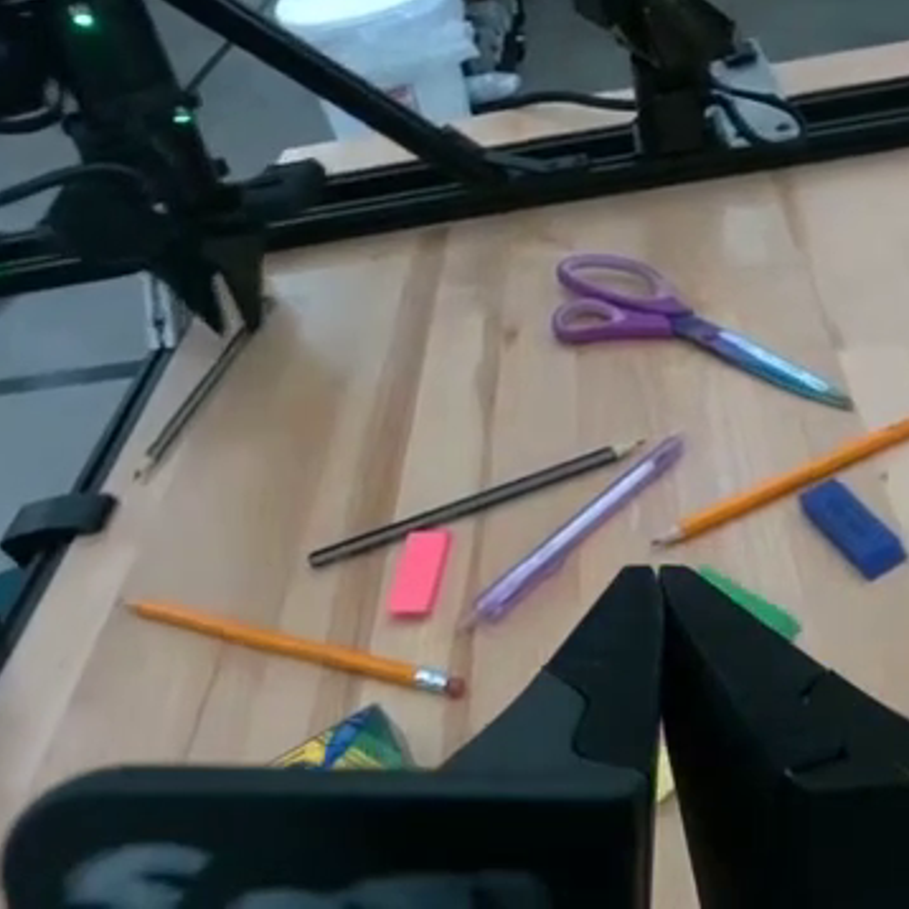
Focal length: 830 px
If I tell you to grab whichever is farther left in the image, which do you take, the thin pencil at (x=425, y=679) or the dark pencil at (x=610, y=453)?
the thin pencil

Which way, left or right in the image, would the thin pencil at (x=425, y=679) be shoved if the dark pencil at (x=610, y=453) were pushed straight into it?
left

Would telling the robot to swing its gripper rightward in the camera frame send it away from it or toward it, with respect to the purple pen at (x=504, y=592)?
away from it

